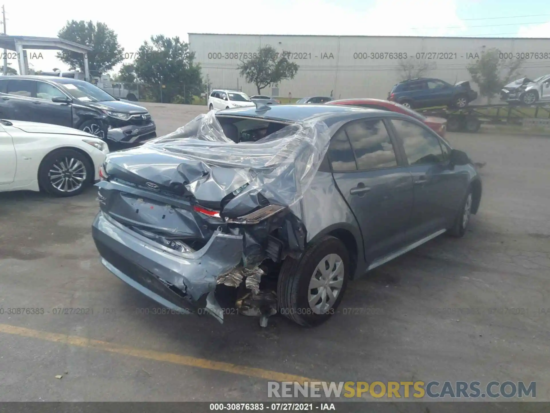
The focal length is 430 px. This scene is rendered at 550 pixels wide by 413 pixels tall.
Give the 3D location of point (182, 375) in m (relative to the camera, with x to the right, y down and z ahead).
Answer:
(-0.61, 1.11, 2.80)

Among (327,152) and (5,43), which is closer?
(327,152)

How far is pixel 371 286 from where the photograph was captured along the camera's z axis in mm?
4125

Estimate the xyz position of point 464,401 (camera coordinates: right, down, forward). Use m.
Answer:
(1.20, 1.23, 2.70)

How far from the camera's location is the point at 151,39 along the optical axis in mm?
46500

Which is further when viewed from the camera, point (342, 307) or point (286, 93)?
point (286, 93)

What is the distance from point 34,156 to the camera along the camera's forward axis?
19.4 ft

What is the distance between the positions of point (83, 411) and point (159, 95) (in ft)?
146

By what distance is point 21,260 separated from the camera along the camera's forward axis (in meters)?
4.33

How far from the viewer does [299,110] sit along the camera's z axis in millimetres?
3906

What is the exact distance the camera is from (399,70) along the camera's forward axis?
140 feet

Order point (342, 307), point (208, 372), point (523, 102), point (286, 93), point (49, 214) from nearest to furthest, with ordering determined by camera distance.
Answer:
point (208, 372)
point (342, 307)
point (49, 214)
point (523, 102)
point (286, 93)

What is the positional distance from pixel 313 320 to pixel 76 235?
3.23 m

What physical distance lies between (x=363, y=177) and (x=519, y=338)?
1.76m

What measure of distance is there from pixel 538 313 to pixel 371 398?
2039 mm

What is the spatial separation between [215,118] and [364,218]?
1759mm

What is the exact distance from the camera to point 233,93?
25.0m

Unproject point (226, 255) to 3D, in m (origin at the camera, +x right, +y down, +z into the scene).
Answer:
(-0.31, 0.32, 2.72)

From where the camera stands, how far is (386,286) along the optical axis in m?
4.14

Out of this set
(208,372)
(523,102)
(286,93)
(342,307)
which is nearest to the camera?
(208,372)

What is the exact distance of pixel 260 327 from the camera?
336 centimetres

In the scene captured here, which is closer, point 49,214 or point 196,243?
point 196,243

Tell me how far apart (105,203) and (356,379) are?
2.33 metres
